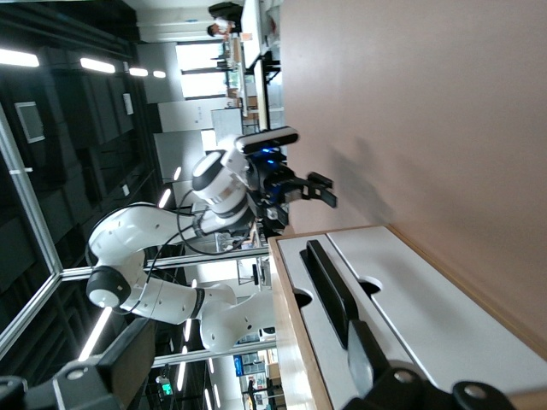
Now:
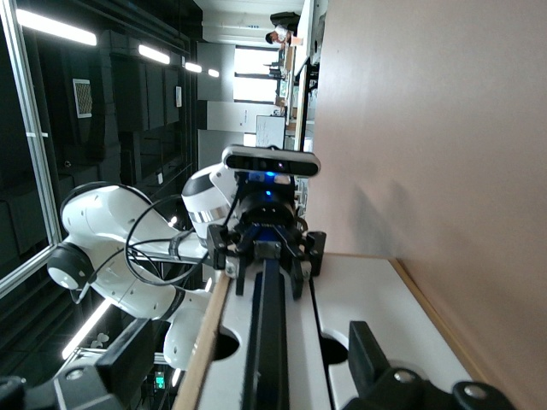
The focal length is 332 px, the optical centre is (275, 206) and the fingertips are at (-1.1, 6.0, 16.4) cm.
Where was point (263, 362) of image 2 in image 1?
[341, 292]
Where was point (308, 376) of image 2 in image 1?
[362, 302]
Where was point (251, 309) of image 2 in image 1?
[307, 273]
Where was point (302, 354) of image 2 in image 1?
[353, 292]
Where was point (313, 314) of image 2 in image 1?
[348, 269]
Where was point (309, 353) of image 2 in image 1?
[356, 291]
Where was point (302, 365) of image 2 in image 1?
[355, 297]
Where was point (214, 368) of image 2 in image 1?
[303, 310]
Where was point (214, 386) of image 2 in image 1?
[310, 318]
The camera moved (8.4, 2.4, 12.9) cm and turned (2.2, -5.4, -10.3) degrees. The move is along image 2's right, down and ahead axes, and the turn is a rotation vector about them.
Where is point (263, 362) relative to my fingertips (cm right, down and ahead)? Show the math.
Same point in image 1: (341, 292)
Lens distortion: small
Without the rotation = (341, 292) rotated by (-2.2, 5.4, 10.3) degrees = (357, 321)
Disparity in x = 357 - 263 = 94 px
Pixels from centre = 357 - 275 = 82 px
Depth = (focal length × move right - pixels from centre × move ahead) / disparity = (332 × 8.4 - 82 × 12.9) / 94 = (2788.8 - 1057.8) / 94 = 1731 / 94 = 18.4 cm
Right of the camera = (x - centre x) × depth / focal length = (263 - 275) × 18.4 / 332 = -0.7 cm
Down from the camera = (y - centre y) × depth / focal length = (362 - 206) × 18.4 / 332 = 8.6 cm
From the fingertips = (right, down, depth) - fingertips = (-0.7, 8.6, 18.4) - (-1.1, 6.0, 16.4) = (0.4, 2.6, 2.0) cm
Is that point where the fingertips would close? no
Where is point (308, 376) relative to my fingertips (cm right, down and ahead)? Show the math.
Same point in image 1: (362, 302)
Lens distortion: small
Without the rotation = (362, 302) rotated by (-2.2, 5.4, 10.3) degrees = (377, 336)
Disparity in x = 377 - 308 = 69 px
Pixels from centre = 377 - 275 = 102 px
Depth = (focal length × move right - pixels from centre × move ahead) / disparity = (332 × 8.4 - 102 × 12.9) / 69 = (2788.8 - 1315.8) / 69 = 1473 / 69 = 21.3 cm
Right of the camera = (x - centre x) × depth / focal length = (308 - 275) × 21.3 / 332 = 2.1 cm
Down from the camera = (y - centre y) × depth / focal length = (376 - 206) × 21.3 / 332 = 10.9 cm
From the fingertips = (right, down, depth) - fingertips = (2.1, 10.9, 21.3) - (-1.1, 6.0, 16.4) = (3.2, 4.9, 4.9) cm
Is that point where the fingertips would close? no
